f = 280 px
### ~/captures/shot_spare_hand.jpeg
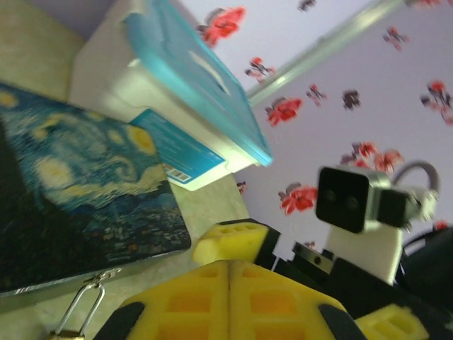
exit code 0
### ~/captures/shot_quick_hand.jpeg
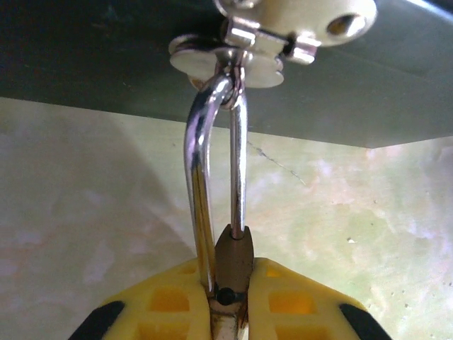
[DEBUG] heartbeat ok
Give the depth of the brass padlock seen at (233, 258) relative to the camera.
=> approx. 8.2 centimeters
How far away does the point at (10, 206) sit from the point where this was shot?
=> approx. 9.2 centimeters
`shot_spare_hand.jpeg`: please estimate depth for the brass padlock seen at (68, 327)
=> approx. 26.3 centimeters
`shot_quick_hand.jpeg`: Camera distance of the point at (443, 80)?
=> approx. 7.3 centimeters
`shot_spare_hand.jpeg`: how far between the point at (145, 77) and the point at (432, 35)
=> approx. 76.3 centimeters
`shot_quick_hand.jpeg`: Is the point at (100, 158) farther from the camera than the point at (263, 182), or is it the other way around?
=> the point at (263, 182)
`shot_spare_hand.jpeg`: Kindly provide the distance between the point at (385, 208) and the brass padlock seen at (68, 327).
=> approx. 29.4 centimeters
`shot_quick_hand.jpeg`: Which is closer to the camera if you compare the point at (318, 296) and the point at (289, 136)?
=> the point at (318, 296)
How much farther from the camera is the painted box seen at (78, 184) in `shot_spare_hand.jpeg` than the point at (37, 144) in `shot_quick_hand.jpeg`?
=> 15.3 centimeters
